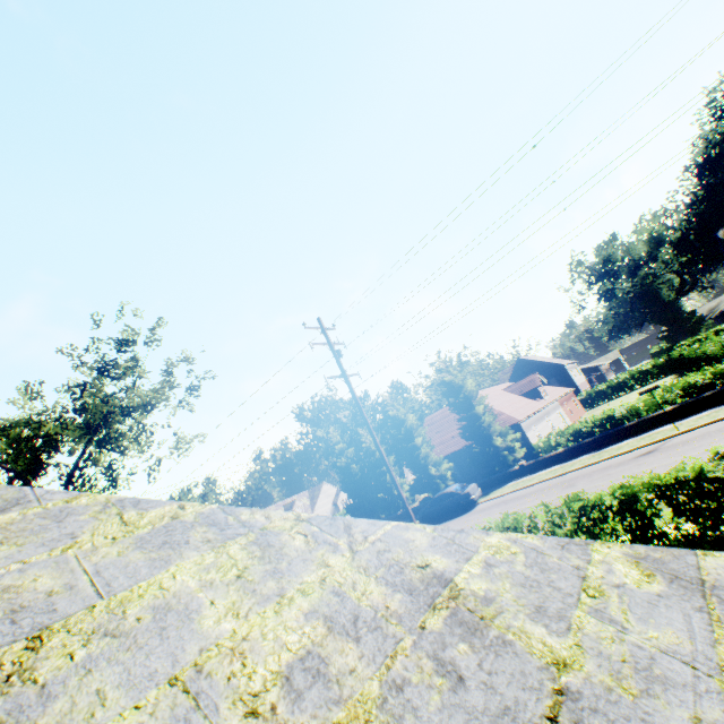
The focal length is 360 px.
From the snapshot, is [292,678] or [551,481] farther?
[551,481]

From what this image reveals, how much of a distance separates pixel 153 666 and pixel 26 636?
352mm

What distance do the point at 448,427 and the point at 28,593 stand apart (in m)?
36.7

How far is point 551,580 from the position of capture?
130 cm

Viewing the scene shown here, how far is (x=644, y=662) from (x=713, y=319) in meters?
100

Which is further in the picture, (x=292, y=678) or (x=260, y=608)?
(x=260, y=608)

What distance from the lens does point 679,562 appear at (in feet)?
4.86

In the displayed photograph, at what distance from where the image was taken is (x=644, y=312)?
74.4 m

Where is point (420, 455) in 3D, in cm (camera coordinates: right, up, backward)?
(502, -804, -3119)

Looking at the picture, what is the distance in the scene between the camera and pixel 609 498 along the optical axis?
8.75 m

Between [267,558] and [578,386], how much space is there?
62.5 meters

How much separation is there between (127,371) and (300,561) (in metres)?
25.7

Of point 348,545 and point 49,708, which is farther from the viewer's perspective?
point 348,545

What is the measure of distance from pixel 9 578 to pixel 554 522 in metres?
10.8

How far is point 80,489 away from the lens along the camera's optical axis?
743 inches

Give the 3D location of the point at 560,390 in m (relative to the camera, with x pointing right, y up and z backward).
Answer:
(25.35, -3.68, -46.22)

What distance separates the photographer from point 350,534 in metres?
1.46

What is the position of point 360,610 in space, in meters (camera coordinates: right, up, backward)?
(-0.01, -0.75, -1.09)

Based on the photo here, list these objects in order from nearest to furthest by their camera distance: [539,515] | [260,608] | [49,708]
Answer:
[49,708]
[260,608]
[539,515]

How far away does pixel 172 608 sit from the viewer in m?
1.04

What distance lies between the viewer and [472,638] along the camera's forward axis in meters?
1.03

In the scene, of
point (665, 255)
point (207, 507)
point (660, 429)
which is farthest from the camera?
point (665, 255)

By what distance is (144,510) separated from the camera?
4.90 feet
